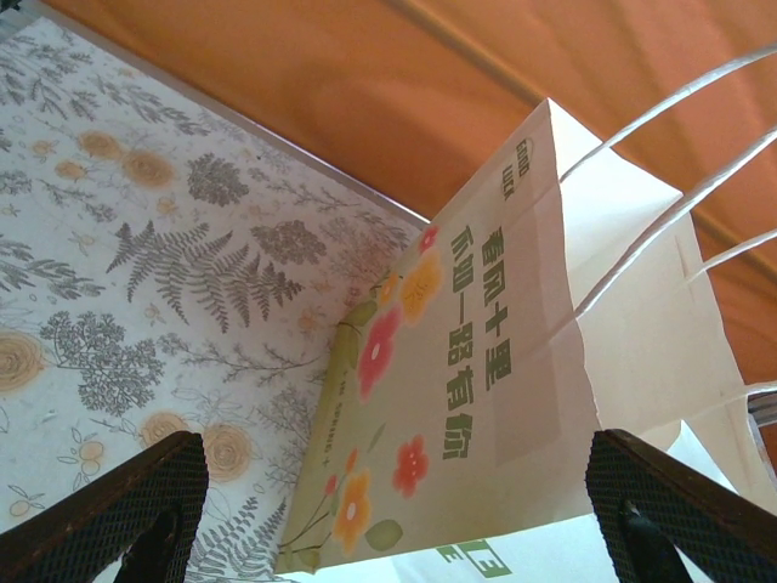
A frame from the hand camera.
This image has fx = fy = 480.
What is the lateral distance, with direction, from the gripper tips to the paper bag at (470, 391) (mm)? Tell me briefly.

Probably 33 mm right.

What is the depth gap between the gripper fingertips and the paper bag at (470, 391), along the approach direction only (mm)? Tell me briefly.

Approx. 96 mm.

